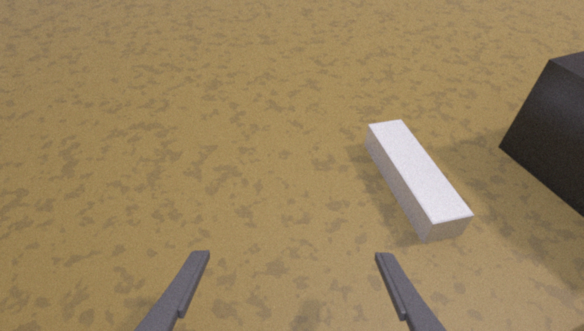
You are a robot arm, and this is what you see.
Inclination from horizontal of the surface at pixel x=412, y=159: 0 degrees
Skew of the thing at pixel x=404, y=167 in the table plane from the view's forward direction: 15 degrees
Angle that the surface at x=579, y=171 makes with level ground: 90 degrees
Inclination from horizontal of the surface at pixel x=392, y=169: 90 degrees
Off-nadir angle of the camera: 45 degrees
